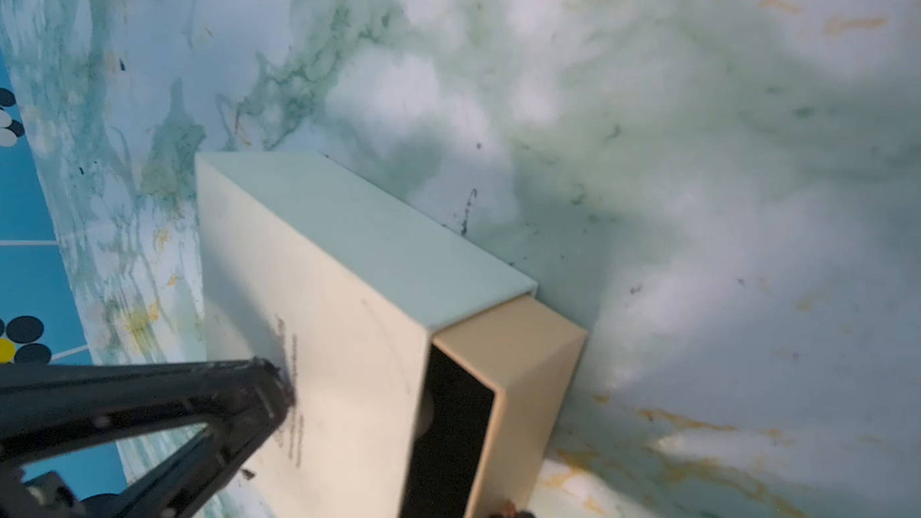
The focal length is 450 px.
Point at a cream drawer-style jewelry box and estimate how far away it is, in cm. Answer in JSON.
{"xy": [424, 351], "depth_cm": 8.3}
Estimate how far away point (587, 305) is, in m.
0.099
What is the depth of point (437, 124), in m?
0.115
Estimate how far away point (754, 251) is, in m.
0.077
